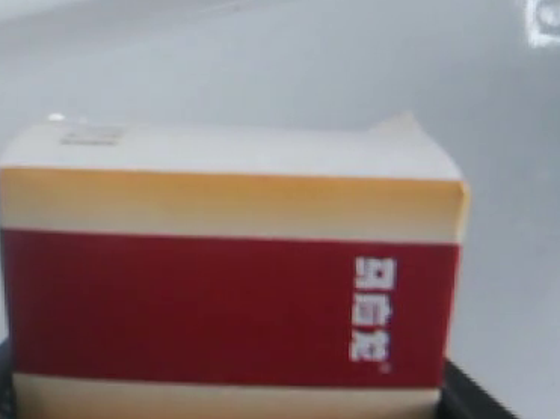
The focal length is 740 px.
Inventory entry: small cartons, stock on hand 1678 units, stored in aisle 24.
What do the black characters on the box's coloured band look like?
The characters on the band aren't black; they are whitish and look like Chinese writing turned on its side.
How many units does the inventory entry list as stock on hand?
The entry lists 1678 units on hand.
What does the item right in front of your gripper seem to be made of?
It seems to be made of thin cardboard.
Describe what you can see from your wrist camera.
A blurry close-up shows a box with a wide dark red band, cream areas and pale characters on it, in front of a plain grey surface, with dark parts at the lower corners.
Say how much deeper the spot seen at column 192, row 35 sits than the spot at pixel column 450, row 214. Answer in mm.
~111 millimetres.
